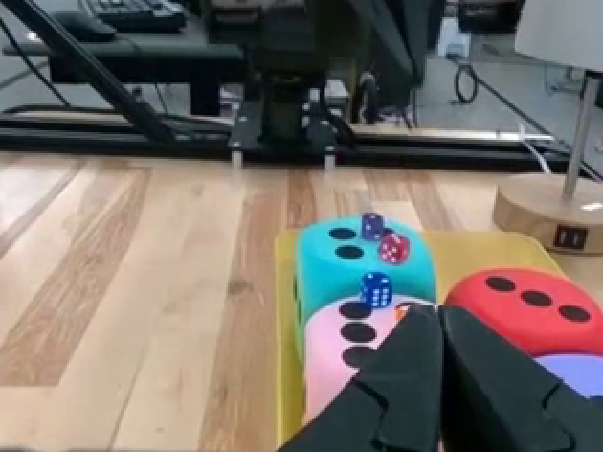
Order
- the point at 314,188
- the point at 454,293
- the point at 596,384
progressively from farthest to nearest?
the point at 314,188 → the point at 454,293 → the point at 596,384

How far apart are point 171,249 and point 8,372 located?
0.175m

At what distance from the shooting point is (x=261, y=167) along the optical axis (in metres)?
0.736

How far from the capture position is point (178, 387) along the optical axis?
0.384 m

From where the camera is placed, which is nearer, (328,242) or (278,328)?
(328,242)

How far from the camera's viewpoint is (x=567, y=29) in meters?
0.491

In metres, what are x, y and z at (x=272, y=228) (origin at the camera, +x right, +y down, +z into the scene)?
(-0.024, 0.003, 0.590)

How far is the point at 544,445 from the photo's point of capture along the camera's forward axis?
5.8cm

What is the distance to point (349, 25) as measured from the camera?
31.8cm

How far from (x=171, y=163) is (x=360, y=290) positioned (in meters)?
0.439

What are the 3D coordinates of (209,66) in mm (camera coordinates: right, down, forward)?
(-142, -254, 1022)

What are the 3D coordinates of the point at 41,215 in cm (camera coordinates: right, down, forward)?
(-23.1, -0.9, 59.7)

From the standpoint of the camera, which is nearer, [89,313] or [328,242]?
[328,242]

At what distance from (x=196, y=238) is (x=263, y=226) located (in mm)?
64

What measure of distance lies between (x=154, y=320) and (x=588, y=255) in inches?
15.25

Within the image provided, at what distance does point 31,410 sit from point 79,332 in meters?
0.075

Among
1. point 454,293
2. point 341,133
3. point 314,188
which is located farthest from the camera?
point 341,133

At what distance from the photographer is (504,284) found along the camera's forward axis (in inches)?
13.48

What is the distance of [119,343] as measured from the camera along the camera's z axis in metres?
0.423

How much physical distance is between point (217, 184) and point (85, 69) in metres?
0.200

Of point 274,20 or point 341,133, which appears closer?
point 274,20

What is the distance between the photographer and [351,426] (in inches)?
2.51

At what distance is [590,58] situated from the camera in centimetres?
48.5
